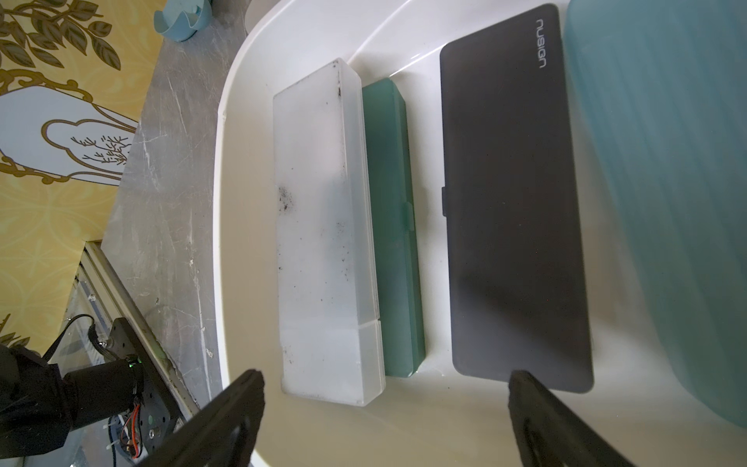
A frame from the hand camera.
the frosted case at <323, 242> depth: 18 cm
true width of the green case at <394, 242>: 3 cm
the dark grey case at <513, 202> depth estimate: 15 cm
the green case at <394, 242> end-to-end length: 20 cm
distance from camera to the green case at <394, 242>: 18 cm
